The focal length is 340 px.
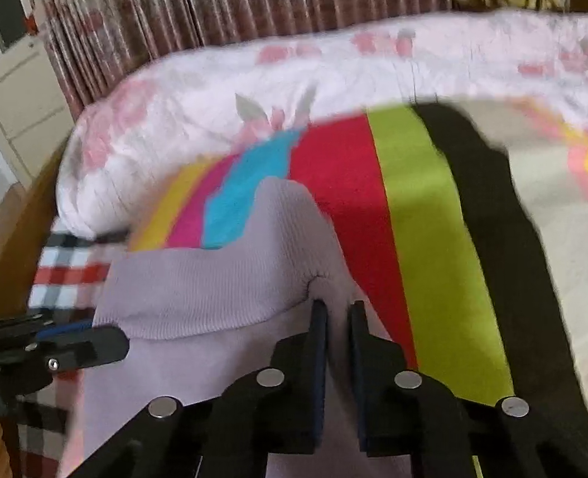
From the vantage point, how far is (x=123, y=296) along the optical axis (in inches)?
7.42

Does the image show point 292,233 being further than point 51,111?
No

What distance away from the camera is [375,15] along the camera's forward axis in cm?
140.1

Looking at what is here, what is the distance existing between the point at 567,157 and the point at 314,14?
1581 mm

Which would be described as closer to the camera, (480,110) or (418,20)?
(480,110)

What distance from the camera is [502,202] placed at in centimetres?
18.3

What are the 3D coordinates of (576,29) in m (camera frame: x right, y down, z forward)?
(0.834, -0.641, 0.628)

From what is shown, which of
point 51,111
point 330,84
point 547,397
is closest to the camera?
point 547,397

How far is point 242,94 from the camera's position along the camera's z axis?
1.691ft

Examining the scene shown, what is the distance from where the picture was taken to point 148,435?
6.3 centimetres

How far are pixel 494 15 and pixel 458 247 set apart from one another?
0.953 metres

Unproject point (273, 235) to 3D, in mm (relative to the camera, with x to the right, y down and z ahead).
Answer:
(-9, -2, 154)

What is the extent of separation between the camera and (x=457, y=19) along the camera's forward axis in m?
0.697

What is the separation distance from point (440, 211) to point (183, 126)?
0.480 m

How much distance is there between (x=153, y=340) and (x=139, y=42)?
174.7 cm

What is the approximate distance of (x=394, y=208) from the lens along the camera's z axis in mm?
201

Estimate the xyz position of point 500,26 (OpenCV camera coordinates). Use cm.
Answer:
(53.8, -57.6, 67.5)

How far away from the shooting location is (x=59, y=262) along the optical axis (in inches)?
20.24

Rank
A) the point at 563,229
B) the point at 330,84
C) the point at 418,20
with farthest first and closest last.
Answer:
the point at 418,20, the point at 330,84, the point at 563,229

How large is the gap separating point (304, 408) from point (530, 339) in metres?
0.133

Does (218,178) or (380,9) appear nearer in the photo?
(218,178)

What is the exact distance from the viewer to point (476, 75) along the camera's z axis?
44.1 cm

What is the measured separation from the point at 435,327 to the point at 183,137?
1.687ft
